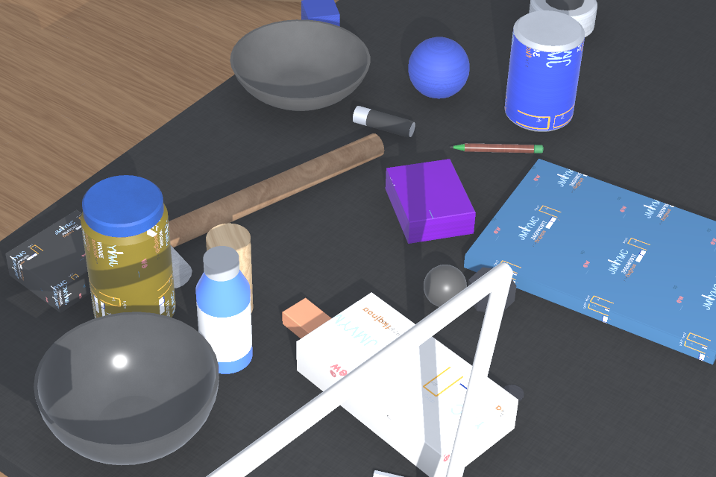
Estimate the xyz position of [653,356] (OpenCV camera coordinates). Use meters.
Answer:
(0.266, 0.106, 1.301)

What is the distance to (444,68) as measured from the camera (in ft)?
5.044

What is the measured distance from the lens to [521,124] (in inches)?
60.67

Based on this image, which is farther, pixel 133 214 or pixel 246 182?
pixel 246 182

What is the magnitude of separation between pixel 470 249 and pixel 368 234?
0.104 m

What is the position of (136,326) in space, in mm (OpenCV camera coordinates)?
(-191, 76, 1248)

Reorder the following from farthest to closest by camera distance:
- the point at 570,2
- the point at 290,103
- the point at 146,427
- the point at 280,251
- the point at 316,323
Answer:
the point at 570,2, the point at 290,103, the point at 280,251, the point at 316,323, the point at 146,427

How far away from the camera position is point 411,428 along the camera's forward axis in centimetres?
118.2

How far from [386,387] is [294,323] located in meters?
0.130

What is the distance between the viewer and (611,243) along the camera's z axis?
4.556ft

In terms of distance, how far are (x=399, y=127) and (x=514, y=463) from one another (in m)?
0.448

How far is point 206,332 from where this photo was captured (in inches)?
49.03

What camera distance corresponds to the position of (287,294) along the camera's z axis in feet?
4.428

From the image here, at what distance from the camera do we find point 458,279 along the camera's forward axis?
1.319 metres

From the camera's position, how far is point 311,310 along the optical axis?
1.311m

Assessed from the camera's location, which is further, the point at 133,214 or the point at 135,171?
the point at 135,171

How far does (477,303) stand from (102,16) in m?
1.830
